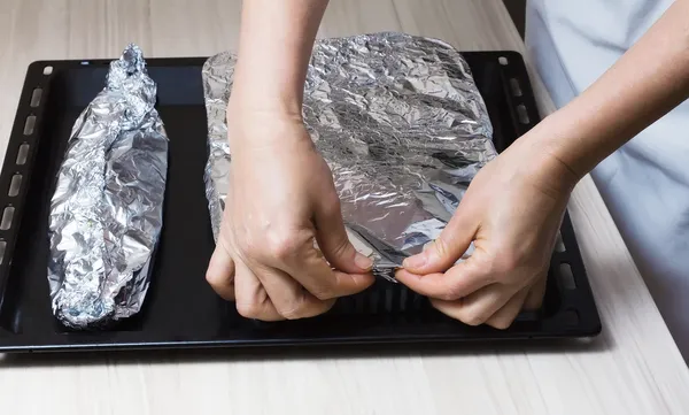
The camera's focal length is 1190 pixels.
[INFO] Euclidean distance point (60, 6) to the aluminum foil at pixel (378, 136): 339 mm
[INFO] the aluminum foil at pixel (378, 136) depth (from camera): 854 mm
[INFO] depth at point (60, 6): 1022 mm
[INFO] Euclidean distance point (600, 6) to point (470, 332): 267 mm
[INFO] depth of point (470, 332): 728 mm
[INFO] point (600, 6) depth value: 842 mm
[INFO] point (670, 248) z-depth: 836 mm
